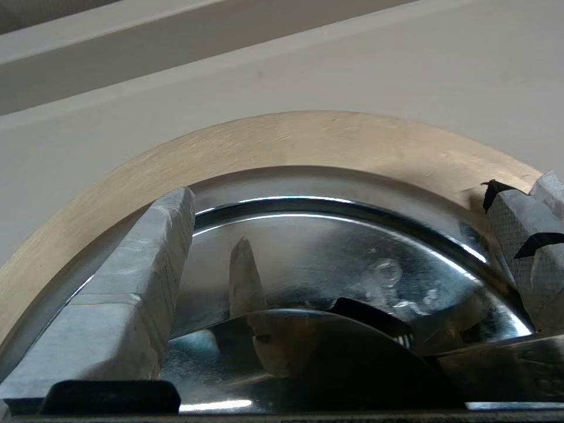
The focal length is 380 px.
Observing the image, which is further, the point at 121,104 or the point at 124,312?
the point at 121,104

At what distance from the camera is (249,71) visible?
16.8 centimetres

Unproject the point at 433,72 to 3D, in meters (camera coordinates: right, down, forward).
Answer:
(0.064, -0.058, 0.154)

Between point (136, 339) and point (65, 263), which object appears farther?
point (65, 263)

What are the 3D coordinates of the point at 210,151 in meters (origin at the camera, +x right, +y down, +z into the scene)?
(-0.029, -0.025, 0.159)

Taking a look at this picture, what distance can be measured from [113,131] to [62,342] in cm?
12.6

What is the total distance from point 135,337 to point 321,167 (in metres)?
0.097

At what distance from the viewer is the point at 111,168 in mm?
167

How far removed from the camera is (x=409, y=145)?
14.4cm

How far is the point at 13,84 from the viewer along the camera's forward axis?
0.171 m

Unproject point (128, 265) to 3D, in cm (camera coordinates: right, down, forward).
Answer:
(-3.2, 1.1, 8.1)

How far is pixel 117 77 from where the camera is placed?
0.173 metres

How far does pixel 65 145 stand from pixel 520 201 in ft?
0.583

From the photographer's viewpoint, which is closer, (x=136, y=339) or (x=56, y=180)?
(x=136, y=339)

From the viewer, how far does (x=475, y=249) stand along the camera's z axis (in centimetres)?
12.7

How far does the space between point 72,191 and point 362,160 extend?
12.2 centimetres

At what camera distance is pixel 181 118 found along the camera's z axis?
6.61 inches

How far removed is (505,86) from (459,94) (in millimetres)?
18

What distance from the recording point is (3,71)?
0.544ft

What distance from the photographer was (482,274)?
0.124 meters

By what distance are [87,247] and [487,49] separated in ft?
0.600
